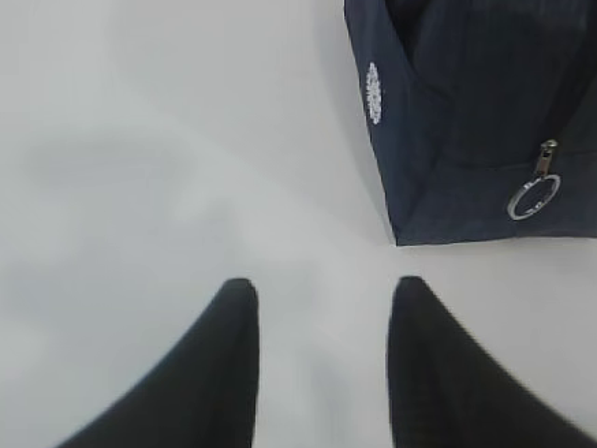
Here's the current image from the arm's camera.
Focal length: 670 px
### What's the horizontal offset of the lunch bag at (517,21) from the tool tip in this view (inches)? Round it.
right by 3 inches

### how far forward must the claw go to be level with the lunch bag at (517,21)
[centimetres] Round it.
17 centimetres

